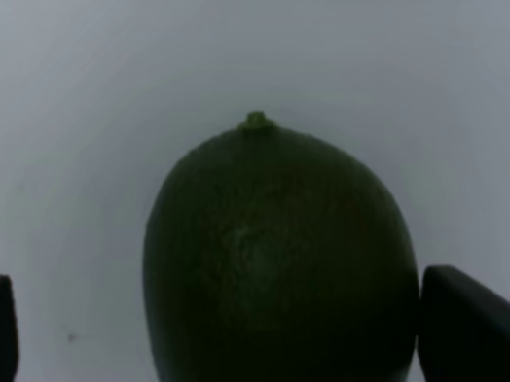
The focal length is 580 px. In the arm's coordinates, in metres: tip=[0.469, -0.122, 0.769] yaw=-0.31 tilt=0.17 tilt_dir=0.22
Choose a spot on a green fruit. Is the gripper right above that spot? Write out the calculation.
Green fruit: pixel (279, 274)
Going straight down, the gripper lands at: (221, 304)
Error right in the picture ~ 0.005 m
Error up in the picture ~ 0.018 m
Picture right, in the arm's axes = (cos(yaw), sin(yaw)) = (cos(-0.31), sin(-0.31)) = (0.952, -0.305)
Picture up, in the arm's axes = (-sin(yaw), cos(yaw)) = (0.305, 0.952)
Move = error right * picture right + error up * picture up = 0.005 * (0.952, -0.305) + 0.018 * (0.305, 0.952) = (0.010, 0.016) m
Target = tip + move = (0.469, -0.122) + (0.010, 0.016) = (0.479, -0.106) m
Length of the move = sqrt(0.010**2 + 0.016**2) = 0.019 m
Lined up (within 0.02 m)? 0.019 < 0.02, so yes
